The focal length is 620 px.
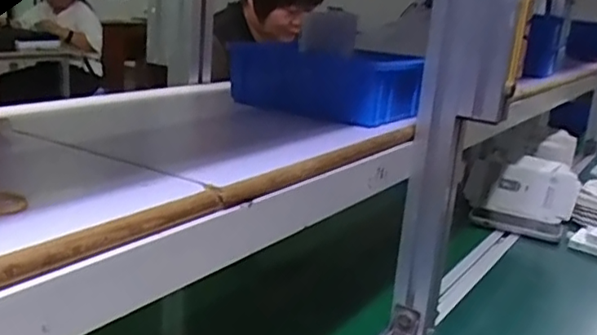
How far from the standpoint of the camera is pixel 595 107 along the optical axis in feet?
5.560

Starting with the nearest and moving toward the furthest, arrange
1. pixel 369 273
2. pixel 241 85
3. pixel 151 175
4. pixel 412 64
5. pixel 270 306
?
pixel 151 175 < pixel 412 64 < pixel 241 85 < pixel 369 273 < pixel 270 306

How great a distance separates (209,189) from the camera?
1.247 feet

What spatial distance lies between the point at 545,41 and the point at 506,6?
0.702 metres

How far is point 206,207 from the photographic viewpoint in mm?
371

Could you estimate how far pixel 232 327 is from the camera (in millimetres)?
1039

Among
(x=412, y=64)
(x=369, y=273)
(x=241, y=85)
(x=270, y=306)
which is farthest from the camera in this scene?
(x=270, y=306)

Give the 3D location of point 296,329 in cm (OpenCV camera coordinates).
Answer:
(-0.3, 26.2, 99.5)

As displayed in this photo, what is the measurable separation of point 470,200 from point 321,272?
1.100ft

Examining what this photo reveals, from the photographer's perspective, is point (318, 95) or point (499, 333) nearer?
point (318, 95)

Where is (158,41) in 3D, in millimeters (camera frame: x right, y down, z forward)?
(-180, -162, 796)

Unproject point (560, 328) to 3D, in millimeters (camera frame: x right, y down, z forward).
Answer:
(307, 188, 723)

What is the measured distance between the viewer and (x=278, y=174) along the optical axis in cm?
43.0

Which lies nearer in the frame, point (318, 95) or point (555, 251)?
point (318, 95)

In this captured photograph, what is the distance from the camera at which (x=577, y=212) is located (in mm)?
1113

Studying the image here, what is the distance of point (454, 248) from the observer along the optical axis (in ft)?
3.253

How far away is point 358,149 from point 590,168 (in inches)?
46.18

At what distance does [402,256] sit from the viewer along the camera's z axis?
659 millimetres

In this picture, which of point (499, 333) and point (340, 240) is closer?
point (499, 333)

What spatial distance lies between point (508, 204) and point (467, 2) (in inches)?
23.74

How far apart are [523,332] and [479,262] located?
0.705ft

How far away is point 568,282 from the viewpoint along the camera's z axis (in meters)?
0.866

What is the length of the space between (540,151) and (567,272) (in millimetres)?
426
